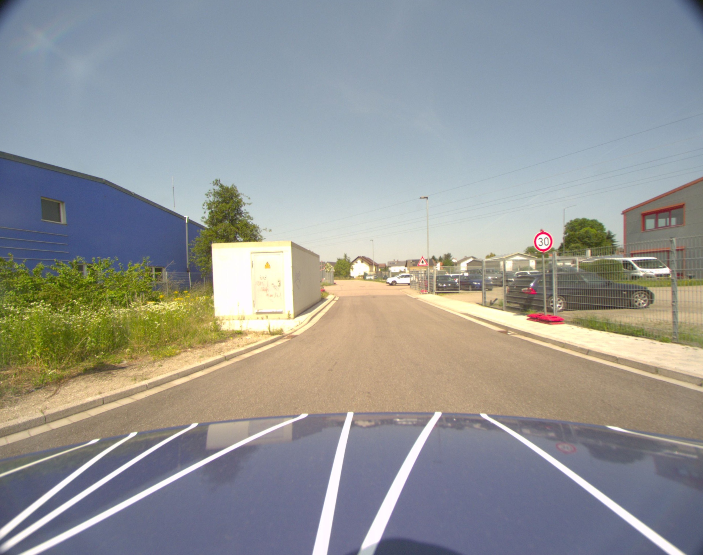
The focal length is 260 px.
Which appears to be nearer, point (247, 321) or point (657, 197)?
point (247, 321)

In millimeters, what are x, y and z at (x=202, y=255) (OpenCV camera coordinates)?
(-12136, -1812, 21117)

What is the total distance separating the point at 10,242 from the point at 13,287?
515 cm

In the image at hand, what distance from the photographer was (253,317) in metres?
9.57

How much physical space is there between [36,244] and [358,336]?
1624 cm

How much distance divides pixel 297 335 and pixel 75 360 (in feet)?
15.8

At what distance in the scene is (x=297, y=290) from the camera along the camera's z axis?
10.4 m

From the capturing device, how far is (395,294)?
22.5 m

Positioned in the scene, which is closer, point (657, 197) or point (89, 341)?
point (89, 341)

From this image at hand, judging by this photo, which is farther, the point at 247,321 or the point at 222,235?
the point at 222,235

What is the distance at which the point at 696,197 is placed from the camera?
18.7 meters

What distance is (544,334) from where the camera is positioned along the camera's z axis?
22.5ft

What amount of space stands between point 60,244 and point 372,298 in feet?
59.0

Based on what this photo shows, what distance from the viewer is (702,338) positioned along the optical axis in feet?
18.0

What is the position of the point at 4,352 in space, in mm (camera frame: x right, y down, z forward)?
(-6017, 1306, 4468)

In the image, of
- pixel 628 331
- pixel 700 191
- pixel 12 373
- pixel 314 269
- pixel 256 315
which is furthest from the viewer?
pixel 700 191

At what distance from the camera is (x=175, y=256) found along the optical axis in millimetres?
21290

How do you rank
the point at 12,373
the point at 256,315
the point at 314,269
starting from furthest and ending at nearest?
the point at 314,269
the point at 256,315
the point at 12,373

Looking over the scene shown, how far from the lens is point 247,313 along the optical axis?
9570mm

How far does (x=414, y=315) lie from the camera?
11.2m

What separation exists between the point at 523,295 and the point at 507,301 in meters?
0.95

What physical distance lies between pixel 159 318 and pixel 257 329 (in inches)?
115

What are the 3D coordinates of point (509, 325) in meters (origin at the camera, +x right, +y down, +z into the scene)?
(4.83, 1.48, 7.92)
